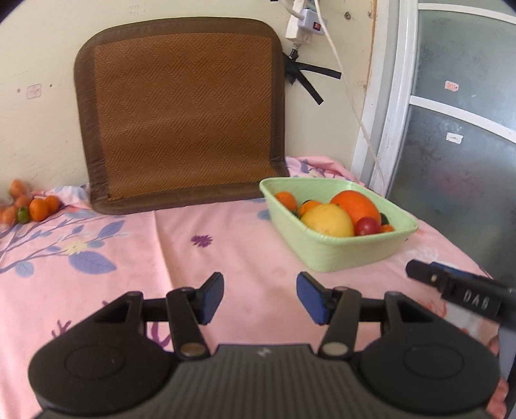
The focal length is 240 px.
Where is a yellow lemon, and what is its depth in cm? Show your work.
Position in the image: (327, 221)
Edge pixels: (305, 212), (353, 227)
Size in the image = sqrt((353 - 305)**2 + (227 - 212)**2) = 50 px
Real size ~ 5.1 cm
Distance = focal length * real size / size in the image = 240 * 5.1 / 50 = 24.5 cm
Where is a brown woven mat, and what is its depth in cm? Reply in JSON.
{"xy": [183, 112], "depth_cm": 36.0}
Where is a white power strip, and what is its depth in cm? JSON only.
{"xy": [305, 24], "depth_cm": 31.4}
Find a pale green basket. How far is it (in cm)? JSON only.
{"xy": [326, 254], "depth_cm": 21.7}
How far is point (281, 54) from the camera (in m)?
0.38
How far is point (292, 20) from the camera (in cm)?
33.8
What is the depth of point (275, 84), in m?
0.40
